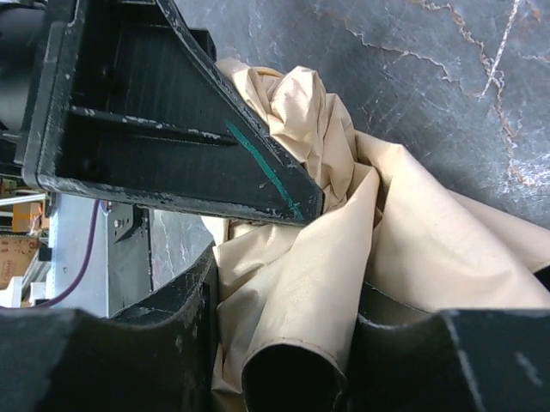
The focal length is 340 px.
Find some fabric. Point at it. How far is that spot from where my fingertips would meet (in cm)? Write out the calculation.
Where the fingertips would meet: pixel (268, 247), depth ≈ 14.9 cm
Fabric: pixel (434, 248), depth ≈ 9.7 cm
Forward = object depth − fingertip depth = 9.7 − 14.9 = -5.2 cm
Right of the fingertips ≈ 4.9 cm
Down from the fingertips ≈ -0.6 cm
Straight-line distance = √(forward² + right² + down²) = √((-5.2)² + 4.9² + (-0.6)²) = 7.2 cm
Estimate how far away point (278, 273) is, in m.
0.105
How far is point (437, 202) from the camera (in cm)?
10.2
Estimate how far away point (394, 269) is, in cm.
11.0
